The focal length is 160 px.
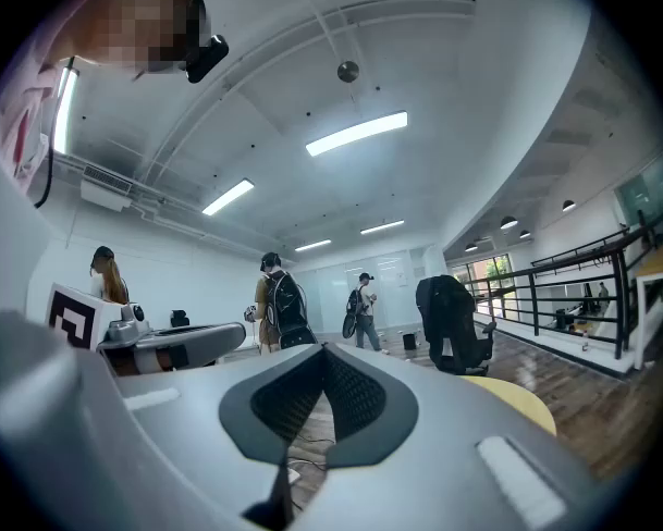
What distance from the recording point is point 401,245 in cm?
494.0

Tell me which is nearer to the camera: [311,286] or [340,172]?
[340,172]

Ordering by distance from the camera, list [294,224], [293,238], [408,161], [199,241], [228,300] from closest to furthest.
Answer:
1. [408,161]
2. [199,241]
3. [228,300]
4. [294,224]
5. [293,238]

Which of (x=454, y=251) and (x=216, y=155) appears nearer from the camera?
(x=216, y=155)

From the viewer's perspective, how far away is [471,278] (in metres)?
5.052

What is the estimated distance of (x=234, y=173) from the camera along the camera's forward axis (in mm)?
2637

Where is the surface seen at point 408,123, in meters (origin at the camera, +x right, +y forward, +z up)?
(1.293, 2.073, 2.345)

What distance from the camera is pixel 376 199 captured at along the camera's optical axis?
13.773ft

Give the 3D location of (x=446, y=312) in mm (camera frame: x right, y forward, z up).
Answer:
(888, 1090, -360)

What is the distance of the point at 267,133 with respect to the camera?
2.026m

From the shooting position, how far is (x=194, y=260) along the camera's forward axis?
3.225 meters

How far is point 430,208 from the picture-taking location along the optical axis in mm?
4722

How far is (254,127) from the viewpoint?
6.155 feet

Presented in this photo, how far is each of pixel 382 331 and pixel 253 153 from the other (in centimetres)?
501.7

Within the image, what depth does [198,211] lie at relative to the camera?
3020 millimetres

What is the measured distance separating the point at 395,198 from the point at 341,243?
7.707 feet

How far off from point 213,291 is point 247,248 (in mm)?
1488

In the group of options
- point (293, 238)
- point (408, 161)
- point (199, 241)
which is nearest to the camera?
point (408, 161)

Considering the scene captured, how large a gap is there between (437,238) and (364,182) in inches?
113.87

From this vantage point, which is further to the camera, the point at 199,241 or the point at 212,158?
the point at 199,241

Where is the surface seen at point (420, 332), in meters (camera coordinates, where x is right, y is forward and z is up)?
(2.051, 3.348, -1.525)

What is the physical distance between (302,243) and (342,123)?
13.367 ft

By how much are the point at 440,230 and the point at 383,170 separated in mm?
2595
